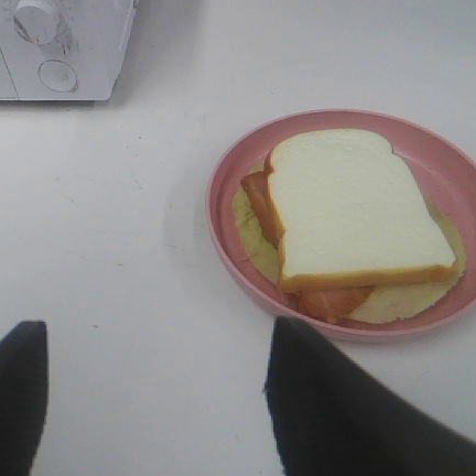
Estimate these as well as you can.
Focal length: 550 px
In order to align with the sandwich near column 349, row 220, should the arm translate left or right? -> right
Would the gripper have to move left or right to meet the pink plate near column 229, row 209? -> right
How much more must the gripper move forward for its fingers to be level with the sandwich near column 349, row 220 in centimeters? A rough figure will do. -> approx. 24 cm
